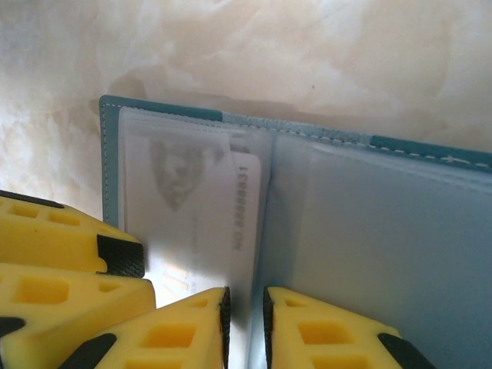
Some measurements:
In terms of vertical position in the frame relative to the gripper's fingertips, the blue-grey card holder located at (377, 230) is further up.
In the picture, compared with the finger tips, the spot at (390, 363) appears lower.
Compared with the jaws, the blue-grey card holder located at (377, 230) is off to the right.
